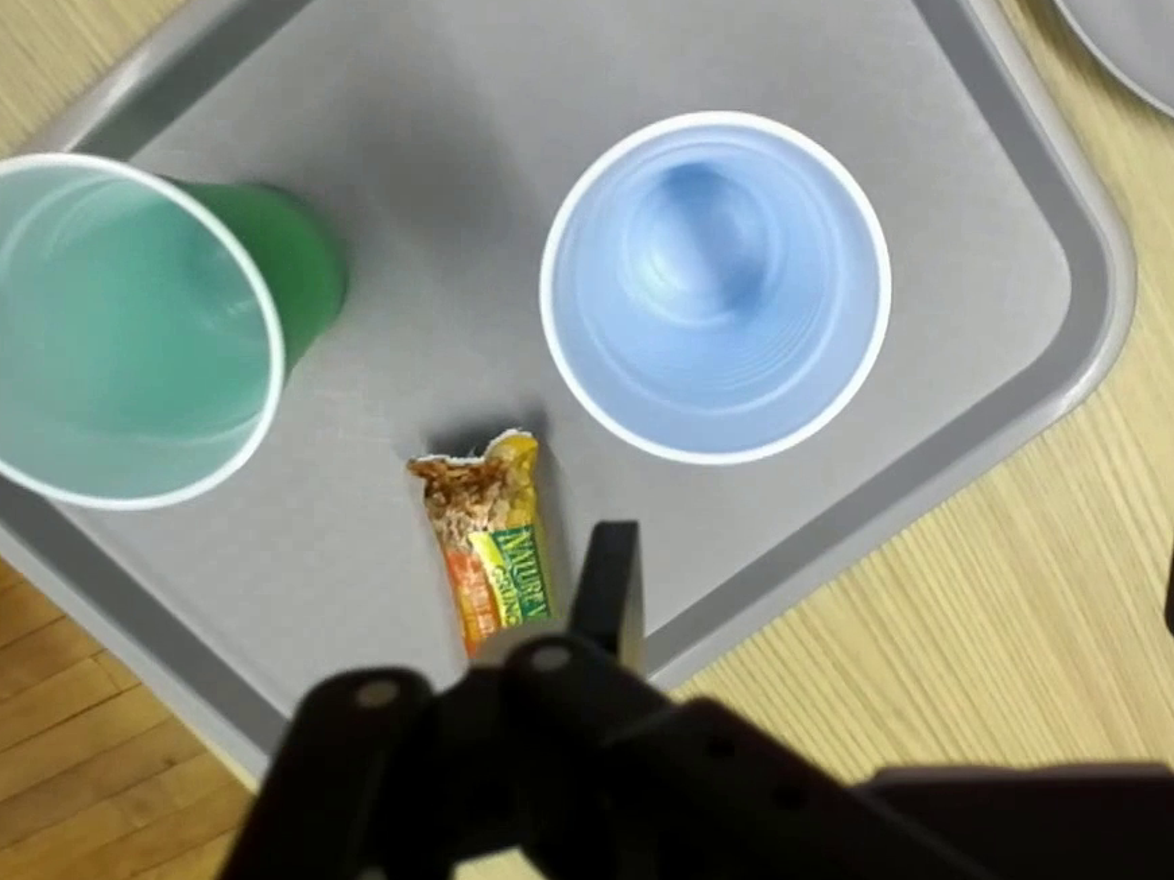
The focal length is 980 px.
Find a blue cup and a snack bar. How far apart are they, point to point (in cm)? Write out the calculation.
Blue cup: at (715, 287), depth: about 37.7 cm
Snack bar: at (492, 547), depth: about 37.6 cm
Offset across the image: about 13.1 cm
Depth offset = 37.7 - 37.6 = 0.1 cm
Straight-line distance = sqrt(offset across the image^2 + depth offset^2) = sqrt(13.1^2 + 0.1^2) = 13.1 cm
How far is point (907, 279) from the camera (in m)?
0.383
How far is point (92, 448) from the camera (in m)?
0.278
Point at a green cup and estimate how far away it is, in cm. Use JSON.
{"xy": [107, 329], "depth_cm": 31.3}
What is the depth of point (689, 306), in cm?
37.9
